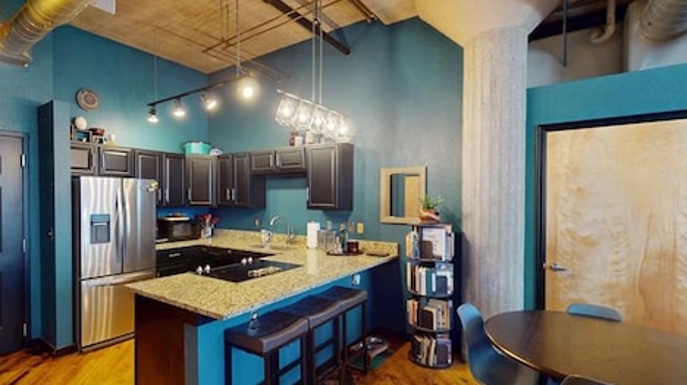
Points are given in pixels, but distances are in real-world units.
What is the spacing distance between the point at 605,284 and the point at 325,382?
228 centimetres

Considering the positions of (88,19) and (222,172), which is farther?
(222,172)

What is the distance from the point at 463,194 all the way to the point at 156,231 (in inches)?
133

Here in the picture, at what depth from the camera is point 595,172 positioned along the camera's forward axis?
297 centimetres

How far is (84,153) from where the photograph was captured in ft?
11.1

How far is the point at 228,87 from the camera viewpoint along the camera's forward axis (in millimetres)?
4975

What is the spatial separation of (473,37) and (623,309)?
94.8 inches

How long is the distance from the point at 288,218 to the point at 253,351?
2.63 meters

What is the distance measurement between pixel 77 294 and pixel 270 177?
96.9 inches

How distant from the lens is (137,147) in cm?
420

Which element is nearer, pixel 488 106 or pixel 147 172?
pixel 488 106

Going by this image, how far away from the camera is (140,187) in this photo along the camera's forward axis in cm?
355

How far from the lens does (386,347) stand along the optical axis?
131 inches

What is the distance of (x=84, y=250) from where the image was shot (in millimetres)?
3059

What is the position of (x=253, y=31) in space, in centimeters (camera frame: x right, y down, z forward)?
(-106, -184, 398)

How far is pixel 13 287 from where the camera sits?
2.93 metres

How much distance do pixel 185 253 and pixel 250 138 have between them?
1.76 metres

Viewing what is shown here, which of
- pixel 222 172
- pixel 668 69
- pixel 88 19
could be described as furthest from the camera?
pixel 222 172

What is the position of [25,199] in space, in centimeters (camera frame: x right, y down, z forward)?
(-306, 6, 304)

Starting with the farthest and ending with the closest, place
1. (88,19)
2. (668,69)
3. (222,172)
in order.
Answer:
(222,172), (88,19), (668,69)

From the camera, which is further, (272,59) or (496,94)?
(272,59)

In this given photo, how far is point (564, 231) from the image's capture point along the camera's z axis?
3.05 meters

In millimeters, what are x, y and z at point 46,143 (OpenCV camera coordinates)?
(-2854, -470, 3060)
